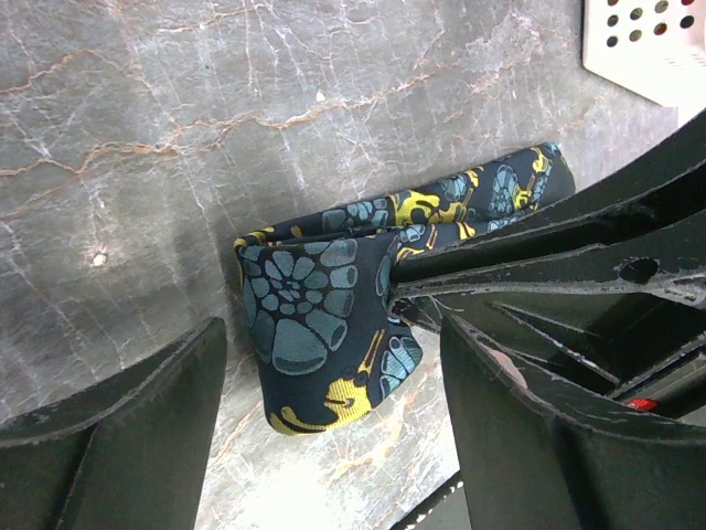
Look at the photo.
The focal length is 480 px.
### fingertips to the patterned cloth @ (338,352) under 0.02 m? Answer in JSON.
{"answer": true}

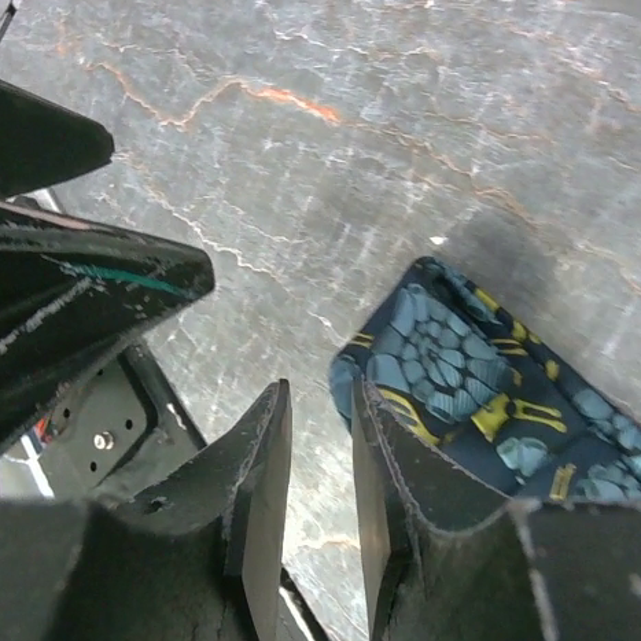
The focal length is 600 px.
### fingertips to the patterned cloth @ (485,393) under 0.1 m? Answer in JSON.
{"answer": true}

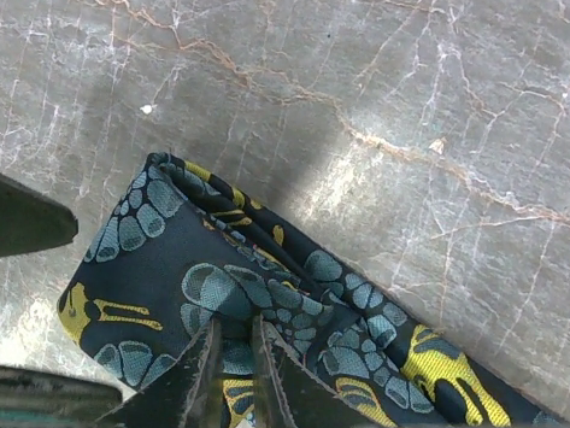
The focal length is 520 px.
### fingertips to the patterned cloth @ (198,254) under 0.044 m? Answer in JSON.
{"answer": true}

